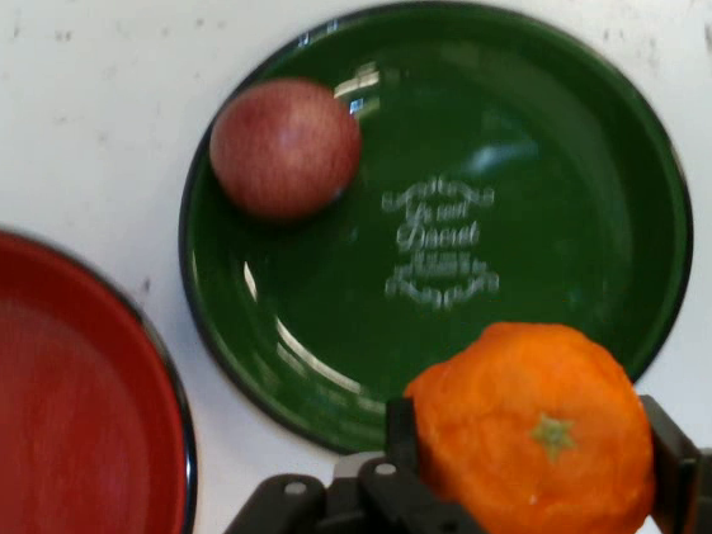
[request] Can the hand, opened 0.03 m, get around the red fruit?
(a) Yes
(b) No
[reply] b
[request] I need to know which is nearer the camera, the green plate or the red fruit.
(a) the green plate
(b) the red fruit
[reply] b
